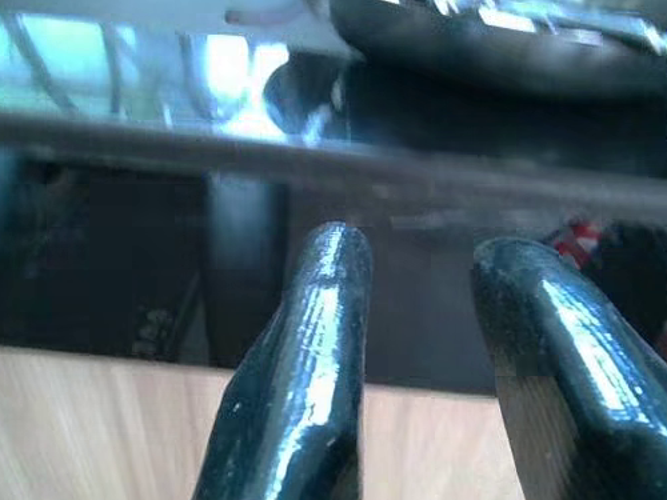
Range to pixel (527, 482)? 73 millimetres from the camera.
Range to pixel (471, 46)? 176 millimetres from the camera.
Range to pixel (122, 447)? 300 millimetres from the camera.
